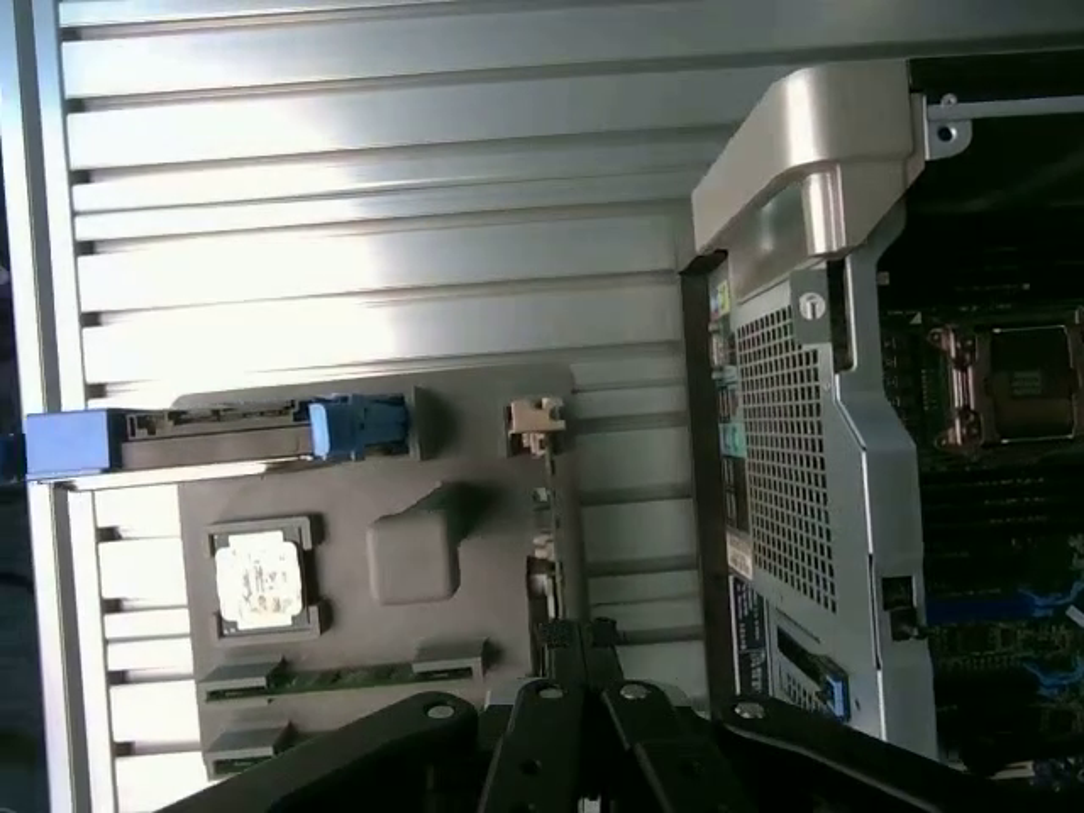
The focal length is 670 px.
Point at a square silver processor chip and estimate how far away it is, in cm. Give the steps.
Pixel: (258, 566)
Endpoints: (254, 531), (263, 629)
Apparent size = sqrt((263 - 254)^2 + (629 - 531)^2) = 98 px
Actual size: about 5.2 cm
Depth = focal length * actual size / apparent size = 670 * 5.2 / 98 = 35.6 cm
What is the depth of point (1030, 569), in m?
0.35
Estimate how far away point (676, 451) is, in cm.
37.2
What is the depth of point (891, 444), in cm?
20.3
